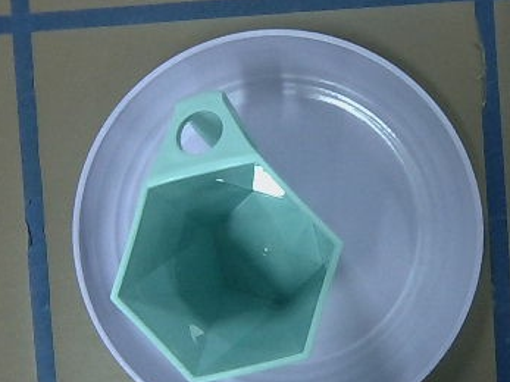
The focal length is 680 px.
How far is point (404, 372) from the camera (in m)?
0.339
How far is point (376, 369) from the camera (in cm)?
34.5
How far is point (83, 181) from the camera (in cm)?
33.3
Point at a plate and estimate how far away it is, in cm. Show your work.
Pixel: (356, 138)
Edge pixels: (72, 233), (482, 233)
Apparent size = 482 - 72 = 410 px
Real size ≈ 20.1 cm
Depth = focal length × real size / apparent size = 680 × 20.1 / 410 = 33.3 cm
